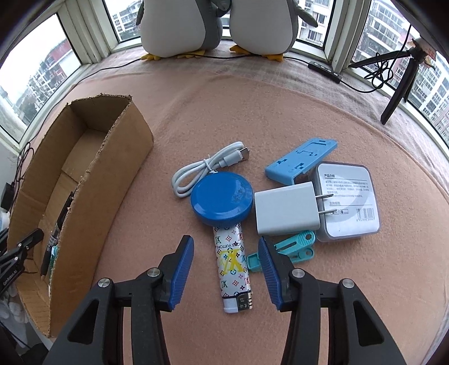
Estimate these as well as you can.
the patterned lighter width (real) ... 2.2cm
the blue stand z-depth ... 14.6cm
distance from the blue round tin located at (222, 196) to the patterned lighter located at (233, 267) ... 5.4cm
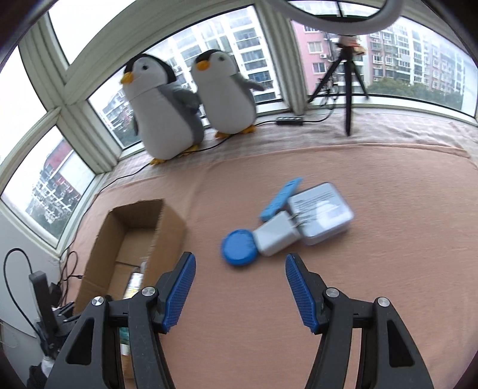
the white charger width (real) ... 5.2cm
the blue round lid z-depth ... 23.0cm
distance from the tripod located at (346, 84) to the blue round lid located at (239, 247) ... 36.7cm
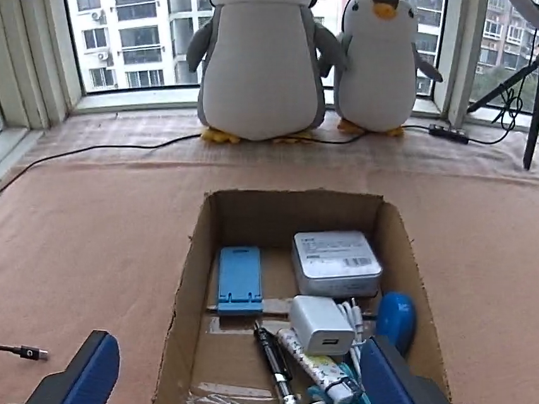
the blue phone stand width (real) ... 3.9cm
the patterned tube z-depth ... 25.7cm
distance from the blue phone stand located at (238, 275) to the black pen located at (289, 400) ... 12.8cm
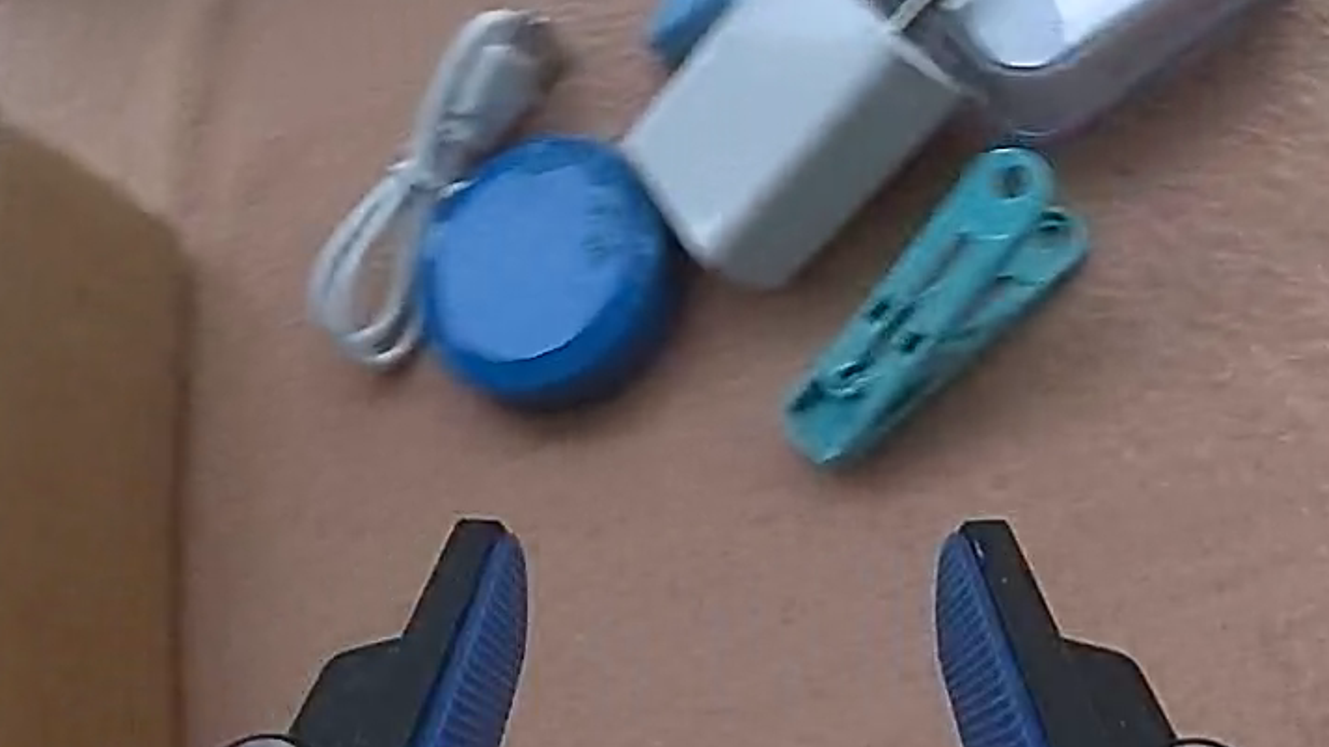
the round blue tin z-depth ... 20.0cm
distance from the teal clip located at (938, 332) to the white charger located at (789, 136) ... 3.8cm
